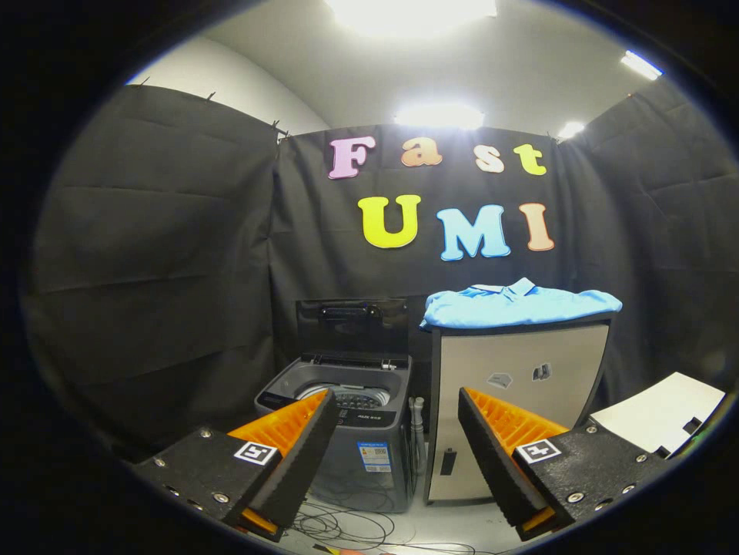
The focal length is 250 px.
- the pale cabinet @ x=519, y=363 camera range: 36.4cm
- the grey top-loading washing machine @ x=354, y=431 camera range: 42.9cm
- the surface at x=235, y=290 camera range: 99.5cm
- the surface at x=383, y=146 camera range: 123.5cm
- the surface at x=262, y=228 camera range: 116.8cm
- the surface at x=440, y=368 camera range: 41.0cm
